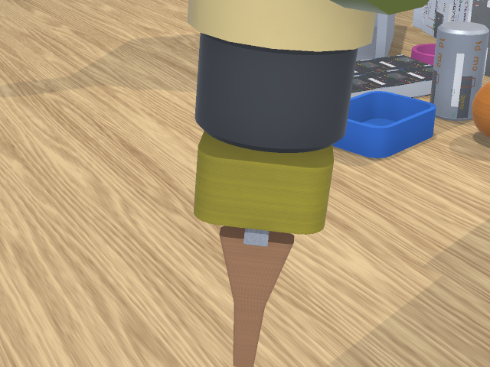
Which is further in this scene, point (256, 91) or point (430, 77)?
point (430, 77)

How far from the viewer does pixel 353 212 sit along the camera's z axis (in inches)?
29.79

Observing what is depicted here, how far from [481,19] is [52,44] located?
2.519 feet

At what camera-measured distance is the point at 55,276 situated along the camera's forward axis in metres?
0.64

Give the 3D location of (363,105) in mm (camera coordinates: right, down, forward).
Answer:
(157, -103, 994)

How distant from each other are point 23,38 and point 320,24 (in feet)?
4.12

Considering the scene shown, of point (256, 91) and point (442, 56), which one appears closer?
point (256, 91)

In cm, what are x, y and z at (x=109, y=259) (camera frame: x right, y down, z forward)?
(-12.1, 6.8, 66.9)

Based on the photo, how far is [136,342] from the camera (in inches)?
21.92

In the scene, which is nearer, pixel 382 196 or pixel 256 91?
pixel 256 91

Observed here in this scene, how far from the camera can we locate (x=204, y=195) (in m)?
0.33

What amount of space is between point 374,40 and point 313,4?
110.8cm

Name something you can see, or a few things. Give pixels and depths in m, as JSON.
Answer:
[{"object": "tray", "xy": [383, 115], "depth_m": 1.012}]

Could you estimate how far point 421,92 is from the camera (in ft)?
3.64

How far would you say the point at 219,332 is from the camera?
56.7 cm

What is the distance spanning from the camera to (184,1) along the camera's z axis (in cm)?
180.1

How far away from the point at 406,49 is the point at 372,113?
411 millimetres

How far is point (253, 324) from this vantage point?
1.161 ft
